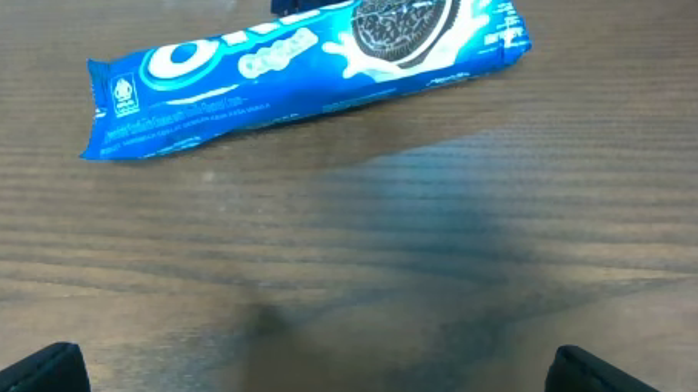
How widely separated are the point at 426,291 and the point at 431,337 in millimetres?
17

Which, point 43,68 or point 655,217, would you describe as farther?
point 43,68

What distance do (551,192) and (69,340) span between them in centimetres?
19.5

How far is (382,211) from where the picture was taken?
0.665 ft

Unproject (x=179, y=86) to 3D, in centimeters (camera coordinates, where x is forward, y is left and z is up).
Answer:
(18.7, 6.5, 4.2)

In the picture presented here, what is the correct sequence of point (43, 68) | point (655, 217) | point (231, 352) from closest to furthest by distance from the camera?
point (231, 352)
point (655, 217)
point (43, 68)

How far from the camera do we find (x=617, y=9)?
0.25 metres

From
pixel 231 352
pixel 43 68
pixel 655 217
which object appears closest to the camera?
pixel 231 352

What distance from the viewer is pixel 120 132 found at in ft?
0.61

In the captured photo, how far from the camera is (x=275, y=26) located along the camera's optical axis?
196mm

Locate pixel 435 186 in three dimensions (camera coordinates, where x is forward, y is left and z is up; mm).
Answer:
(208, -35, 4)

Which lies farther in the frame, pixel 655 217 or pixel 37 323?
pixel 655 217

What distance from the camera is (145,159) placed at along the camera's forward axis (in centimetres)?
21.4

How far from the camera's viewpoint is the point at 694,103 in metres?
0.23

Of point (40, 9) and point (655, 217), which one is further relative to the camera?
point (40, 9)

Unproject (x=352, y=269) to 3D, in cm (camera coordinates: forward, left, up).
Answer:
(19.1, -0.1, -2.8)

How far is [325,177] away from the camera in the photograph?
21.0 centimetres

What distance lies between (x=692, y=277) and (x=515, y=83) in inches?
4.08

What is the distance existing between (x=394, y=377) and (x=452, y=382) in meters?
0.02

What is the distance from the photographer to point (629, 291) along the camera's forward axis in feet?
0.62

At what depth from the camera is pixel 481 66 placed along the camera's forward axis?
21.3 cm

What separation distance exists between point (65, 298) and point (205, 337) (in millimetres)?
59
